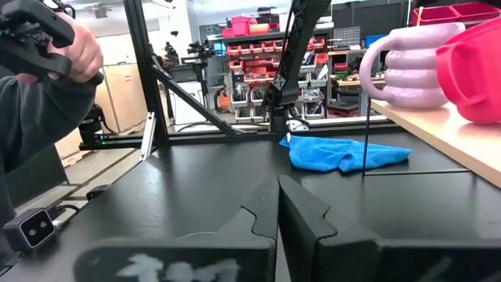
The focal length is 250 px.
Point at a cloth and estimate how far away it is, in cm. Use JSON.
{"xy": [322, 155], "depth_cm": 54.9}
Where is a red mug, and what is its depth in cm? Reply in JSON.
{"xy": [468, 55], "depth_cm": 23.6}
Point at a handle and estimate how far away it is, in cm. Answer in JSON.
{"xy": [446, 73], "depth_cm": 24.6}
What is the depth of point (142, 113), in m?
3.93
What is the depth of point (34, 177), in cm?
238.6
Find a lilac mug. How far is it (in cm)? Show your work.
Pixel: (411, 91)
Opposite edges: (398, 107), (417, 27)
Size in pixels = sqrt((417 - 398)**2 + (107 - 27)**2) = 82 px
Actual size ~ 10.3 cm
Distance = focal length * actual size / size in pixels = 250 * 10.3 / 82 = 31.4 cm
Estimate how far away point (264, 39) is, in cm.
241.3
